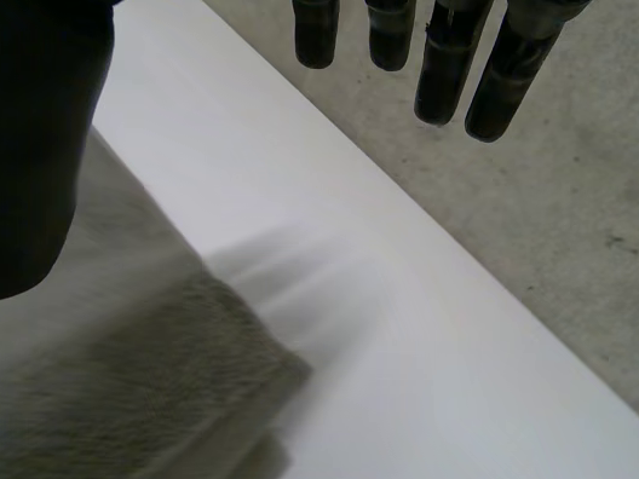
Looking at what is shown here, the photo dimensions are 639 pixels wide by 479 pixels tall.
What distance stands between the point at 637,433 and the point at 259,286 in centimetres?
40.8

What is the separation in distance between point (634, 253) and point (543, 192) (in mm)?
97

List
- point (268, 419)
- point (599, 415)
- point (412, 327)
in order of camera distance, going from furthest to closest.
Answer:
point (599, 415) > point (412, 327) > point (268, 419)

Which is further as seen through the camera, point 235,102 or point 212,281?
point 235,102

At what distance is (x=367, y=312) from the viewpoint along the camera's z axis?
346mm

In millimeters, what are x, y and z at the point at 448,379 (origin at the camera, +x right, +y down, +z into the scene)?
(93, 101, 351)

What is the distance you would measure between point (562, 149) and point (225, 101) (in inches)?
12.66

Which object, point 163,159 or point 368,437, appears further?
point 163,159

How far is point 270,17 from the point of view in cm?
57.6

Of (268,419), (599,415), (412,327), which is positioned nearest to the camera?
(268,419)

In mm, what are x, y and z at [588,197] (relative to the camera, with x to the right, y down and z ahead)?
(255, -40, 463)

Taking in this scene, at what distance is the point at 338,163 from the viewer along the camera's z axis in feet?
1.606

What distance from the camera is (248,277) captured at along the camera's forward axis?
297 mm

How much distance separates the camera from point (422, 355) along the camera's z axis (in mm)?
352

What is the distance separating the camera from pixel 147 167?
30.8 cm

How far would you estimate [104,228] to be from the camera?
0.254 meters

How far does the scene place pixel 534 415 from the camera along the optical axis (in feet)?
1.259

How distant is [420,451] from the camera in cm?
28.8

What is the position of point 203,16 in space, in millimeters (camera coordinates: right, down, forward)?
(-141, -272, 571)

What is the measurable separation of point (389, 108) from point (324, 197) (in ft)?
0.561

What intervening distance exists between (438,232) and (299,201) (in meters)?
0.190

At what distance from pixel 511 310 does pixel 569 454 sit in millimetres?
147
